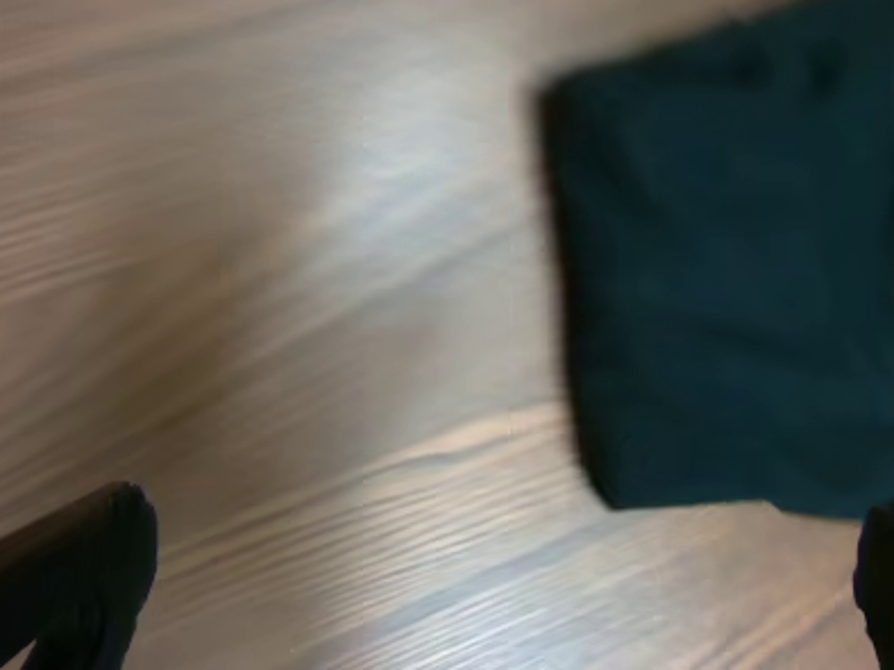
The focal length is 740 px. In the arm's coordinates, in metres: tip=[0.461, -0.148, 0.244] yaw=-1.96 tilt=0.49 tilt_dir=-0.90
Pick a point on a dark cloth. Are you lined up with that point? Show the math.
Dark cloth: at (768, 366)
Spot straight below the gripper: (367, 317)
Gap right in the image ≈ 0.205 m
Gap up in the image ≈ -0.028 m
Image right, in the arm's axes = (cos(yaw), sin(yaw)) = (cos(-1.96), sin(-1.96)) = (-0.379, -0.925)
Image up, in the arm's axes = (-sin(yaw), cos(yaw)) = (0.925, -0.379)
Move = gap right · image right + gap up · image up = 0.205 · (-0.379, -0.925) + (-0.028) · (0.925, -0.379) = (-0.104, -0.179) m
Goal = tip + move = (0.461, -0.148) + (-0.104, -0.179) = (0.357, -0.327) m
Length of the move = √((-0.104)² + (-0.179)²) = 0.207 m
Lined up (within 0.02 m)? 0.207 ≥ 0.02, so no
